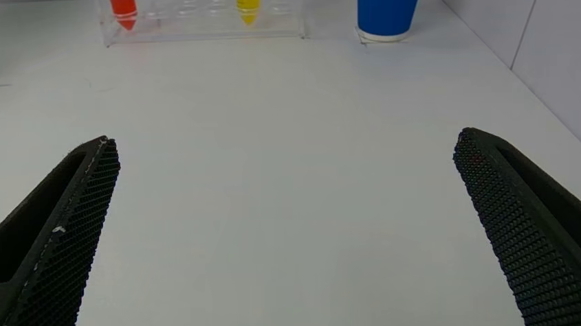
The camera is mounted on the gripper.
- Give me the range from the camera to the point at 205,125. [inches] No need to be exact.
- Roughly 15 inches from the viewpoint.
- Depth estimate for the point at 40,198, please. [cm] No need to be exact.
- It's about 9 centimetres away.
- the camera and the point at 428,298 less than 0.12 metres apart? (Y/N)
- N
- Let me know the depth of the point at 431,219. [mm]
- About 298 millimetres.
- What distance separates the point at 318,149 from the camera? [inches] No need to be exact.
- It's 14 inches away.
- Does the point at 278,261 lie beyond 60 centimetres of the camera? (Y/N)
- N
